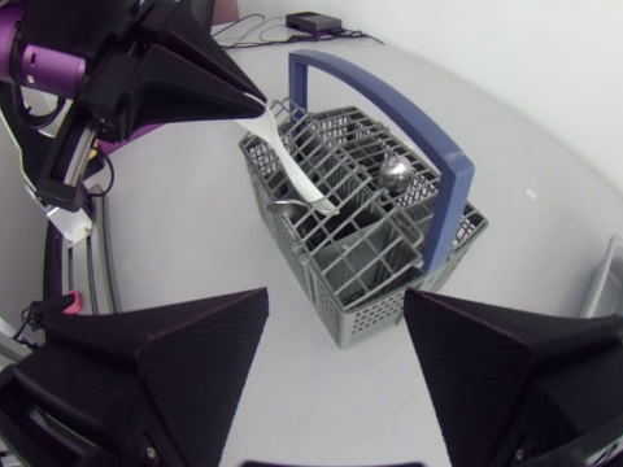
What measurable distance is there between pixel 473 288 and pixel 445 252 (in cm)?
17.0

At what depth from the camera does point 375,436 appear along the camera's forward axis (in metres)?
0.226

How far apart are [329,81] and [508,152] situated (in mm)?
435

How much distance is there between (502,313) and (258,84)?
715 mm

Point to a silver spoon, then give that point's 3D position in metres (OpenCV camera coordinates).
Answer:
(393, 171), at (0.067, -0.050, 0.229)

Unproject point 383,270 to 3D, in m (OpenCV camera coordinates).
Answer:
(0.050, 0.026, 0.202)

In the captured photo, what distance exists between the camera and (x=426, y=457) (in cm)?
20.5

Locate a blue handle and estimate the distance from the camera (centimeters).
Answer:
(384, 104), 16.0 centimeters

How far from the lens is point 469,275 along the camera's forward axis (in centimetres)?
31.9

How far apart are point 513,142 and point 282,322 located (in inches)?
21.72

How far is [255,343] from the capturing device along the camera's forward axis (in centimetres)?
10.2

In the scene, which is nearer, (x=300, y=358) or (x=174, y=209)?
(x=300, y=358)

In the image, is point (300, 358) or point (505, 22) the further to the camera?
point (505, 22)

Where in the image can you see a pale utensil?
(301, 183)

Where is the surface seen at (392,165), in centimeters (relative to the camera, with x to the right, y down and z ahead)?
(6.5, -5.5, 22.9)

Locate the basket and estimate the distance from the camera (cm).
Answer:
(378, 261), 20.3 cm

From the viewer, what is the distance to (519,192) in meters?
0.395

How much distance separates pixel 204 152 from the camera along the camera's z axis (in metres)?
0.488

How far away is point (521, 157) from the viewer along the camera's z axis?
0.450 meters

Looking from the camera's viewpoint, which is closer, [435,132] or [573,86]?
[435,132]

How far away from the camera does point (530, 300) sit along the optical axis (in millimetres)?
287
